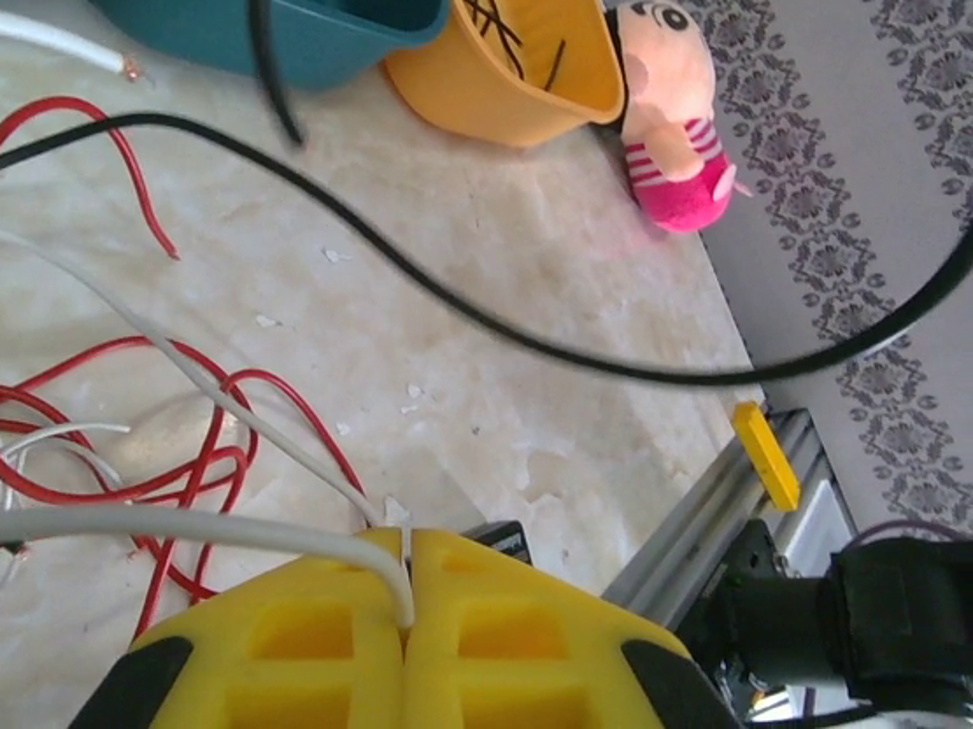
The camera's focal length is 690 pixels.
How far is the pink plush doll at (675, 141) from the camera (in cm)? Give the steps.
Real size ≈ 17.3 cm
Endpoints: (637, 2), (700, 228)
Size in the image = √((700 − 637)² + (228 − 2)²) = 235 px
Distance = focal length × real size ÷ size in the image = 690 × 17.3 ÷ 235 = 50.8 cm
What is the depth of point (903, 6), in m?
0.567
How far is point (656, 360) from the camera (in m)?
0.497
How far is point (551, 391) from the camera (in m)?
0.397
